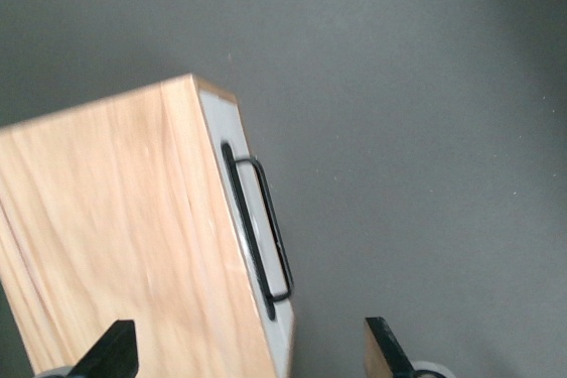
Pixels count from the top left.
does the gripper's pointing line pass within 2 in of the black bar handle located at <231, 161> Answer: nope
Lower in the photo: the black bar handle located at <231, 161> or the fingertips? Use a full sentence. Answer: In the photo, the fingertips appear lower than the black bar handle located at <231, 161>.
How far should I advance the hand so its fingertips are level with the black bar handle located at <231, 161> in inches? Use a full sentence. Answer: The black bar handle located at <231, 161> lies ahead of the gripper tips, along the gripper axis, by 10.1 in.
